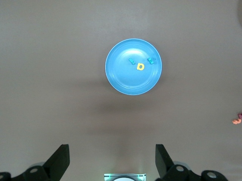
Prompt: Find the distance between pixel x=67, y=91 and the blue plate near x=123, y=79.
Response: About 22.2 centimeters

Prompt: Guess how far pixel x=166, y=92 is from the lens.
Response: About 56.0 centimeters

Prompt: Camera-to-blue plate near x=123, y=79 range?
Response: About 54.1 centimeters

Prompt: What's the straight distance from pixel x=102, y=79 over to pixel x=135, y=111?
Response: About 17.8 centimeters

